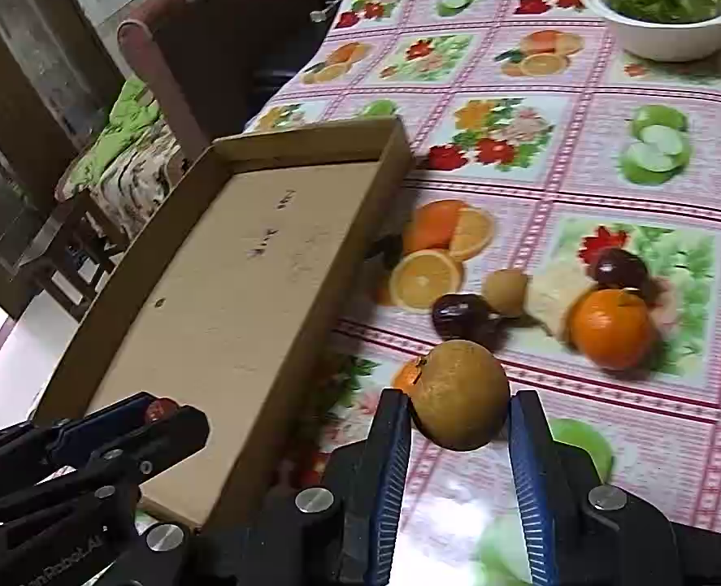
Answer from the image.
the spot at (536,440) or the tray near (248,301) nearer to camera the spot at (536,440)
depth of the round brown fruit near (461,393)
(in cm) about 11.7 cm
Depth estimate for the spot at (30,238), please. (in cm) about 268.2 cm
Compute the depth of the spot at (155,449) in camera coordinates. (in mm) about 169 mm
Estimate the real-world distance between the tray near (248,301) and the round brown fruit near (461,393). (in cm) about 23.8 cm
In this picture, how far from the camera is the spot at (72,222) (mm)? about 1739 mm
